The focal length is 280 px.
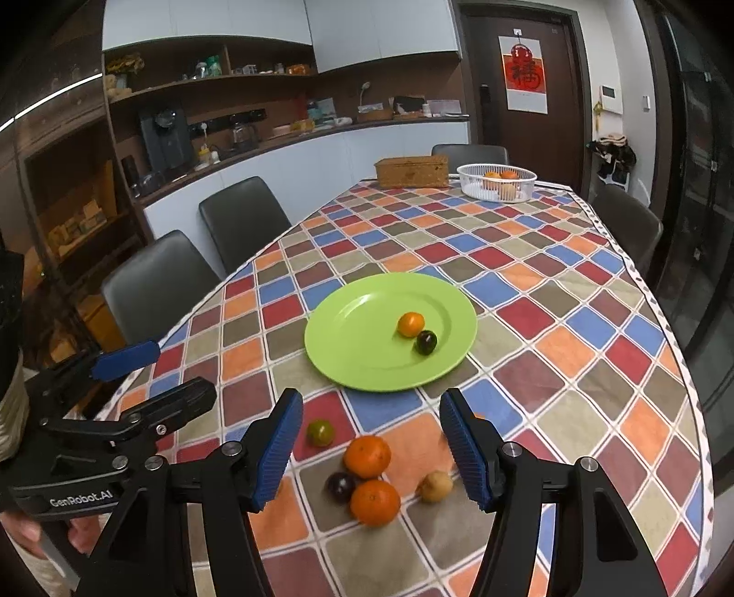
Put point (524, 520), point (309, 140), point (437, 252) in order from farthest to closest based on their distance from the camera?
point (309, 140)
point (437, 252)
point (524, 520)

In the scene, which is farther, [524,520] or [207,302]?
[207,302]

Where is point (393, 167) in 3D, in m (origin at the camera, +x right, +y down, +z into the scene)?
(0.091, -0.456, 0.916)

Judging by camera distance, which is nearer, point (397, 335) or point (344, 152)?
point (397, 335)

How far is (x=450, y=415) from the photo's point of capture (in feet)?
0.338

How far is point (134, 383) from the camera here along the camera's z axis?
14.13 inches

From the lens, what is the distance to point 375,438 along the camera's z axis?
0.220 metres

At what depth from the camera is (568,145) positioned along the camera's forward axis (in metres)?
1.594

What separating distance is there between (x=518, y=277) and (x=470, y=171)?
23.57 inches

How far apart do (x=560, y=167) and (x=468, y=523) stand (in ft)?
8.210

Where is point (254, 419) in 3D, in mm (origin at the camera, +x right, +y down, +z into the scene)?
(-129, 135, 283)

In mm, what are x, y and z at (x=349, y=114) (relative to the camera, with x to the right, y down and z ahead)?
(-148, -1513, 1980)

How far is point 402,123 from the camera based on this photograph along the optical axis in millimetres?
1682

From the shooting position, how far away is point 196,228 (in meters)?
0.959

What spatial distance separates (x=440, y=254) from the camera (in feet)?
1.690

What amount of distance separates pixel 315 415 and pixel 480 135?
224.6cm

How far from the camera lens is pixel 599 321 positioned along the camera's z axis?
1.013 feet

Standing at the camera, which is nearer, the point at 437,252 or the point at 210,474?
the point at 210,474

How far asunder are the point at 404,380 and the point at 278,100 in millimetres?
2262

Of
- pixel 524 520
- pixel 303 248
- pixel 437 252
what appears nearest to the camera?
pixel 524 520

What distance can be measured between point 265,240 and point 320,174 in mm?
754

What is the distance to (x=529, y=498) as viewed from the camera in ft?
0.168

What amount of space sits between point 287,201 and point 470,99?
4.942 ft
